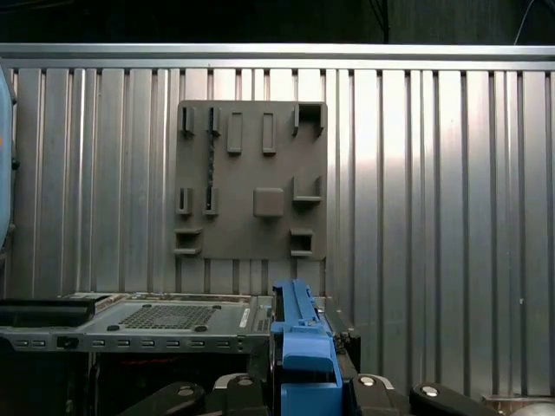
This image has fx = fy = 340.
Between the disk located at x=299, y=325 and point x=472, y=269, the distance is 41.1 centimeters.
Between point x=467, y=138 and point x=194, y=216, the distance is 39.1 centimeters.
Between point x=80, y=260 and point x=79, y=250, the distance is 1.4 centimeters.
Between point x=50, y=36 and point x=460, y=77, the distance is 148.1 centimeters.
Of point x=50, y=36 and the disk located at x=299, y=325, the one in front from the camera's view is the disk located at x=299, y=325.
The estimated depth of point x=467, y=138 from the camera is 47.3 centimeters.
